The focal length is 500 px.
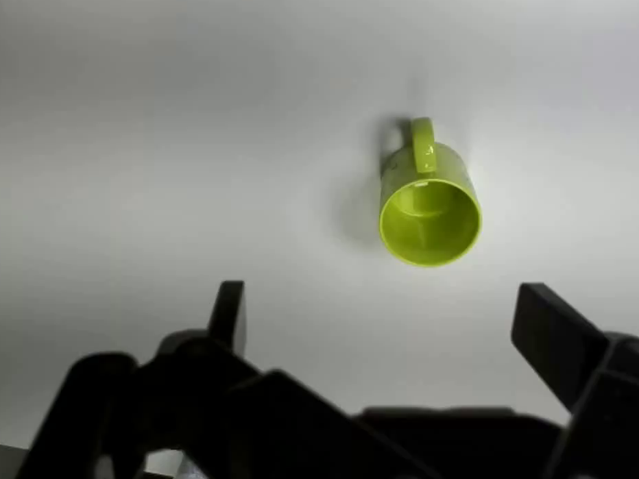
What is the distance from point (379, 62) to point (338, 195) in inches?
5.56

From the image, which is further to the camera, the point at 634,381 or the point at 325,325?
the point at 325,325

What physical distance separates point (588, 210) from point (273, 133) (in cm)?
32.4

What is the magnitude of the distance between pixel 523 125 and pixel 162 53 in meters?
0.35

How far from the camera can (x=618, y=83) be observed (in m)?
0.46

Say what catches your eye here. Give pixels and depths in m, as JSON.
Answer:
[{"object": "mug", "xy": [430, 226], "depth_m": 0.518}]

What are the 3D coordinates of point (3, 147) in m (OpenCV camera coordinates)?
(-0.360, -0.105, 0.553)

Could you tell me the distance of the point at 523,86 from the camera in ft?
1.52

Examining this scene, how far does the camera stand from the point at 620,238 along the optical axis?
0.53 metres

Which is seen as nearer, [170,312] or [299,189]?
[299,189]

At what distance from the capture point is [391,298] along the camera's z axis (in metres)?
0.60

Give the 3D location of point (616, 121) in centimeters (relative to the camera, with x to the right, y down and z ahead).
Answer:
(26.6, -10.6, 47.2)

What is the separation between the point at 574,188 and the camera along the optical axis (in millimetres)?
508

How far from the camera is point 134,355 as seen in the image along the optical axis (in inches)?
27.58

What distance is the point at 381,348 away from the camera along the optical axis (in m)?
0.64

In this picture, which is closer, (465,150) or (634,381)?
(634,381)

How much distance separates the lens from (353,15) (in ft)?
1.47

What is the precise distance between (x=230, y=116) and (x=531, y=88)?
0.28m
